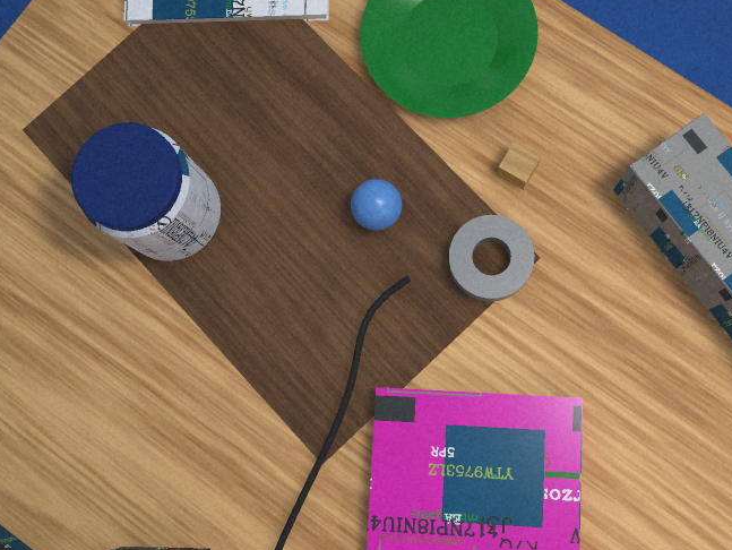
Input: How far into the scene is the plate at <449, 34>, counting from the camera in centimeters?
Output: 81.3
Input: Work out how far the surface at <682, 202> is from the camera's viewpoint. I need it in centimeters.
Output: 69.7
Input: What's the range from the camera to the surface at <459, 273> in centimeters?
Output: 76.1
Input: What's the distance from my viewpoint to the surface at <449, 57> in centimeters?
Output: 81.0
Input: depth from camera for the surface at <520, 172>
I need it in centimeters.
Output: 76.5
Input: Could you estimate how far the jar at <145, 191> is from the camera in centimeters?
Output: 68.7
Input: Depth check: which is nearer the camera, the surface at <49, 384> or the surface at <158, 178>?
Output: surface at <158, 178>
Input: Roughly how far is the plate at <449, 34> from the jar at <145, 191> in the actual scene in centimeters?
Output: 30.7
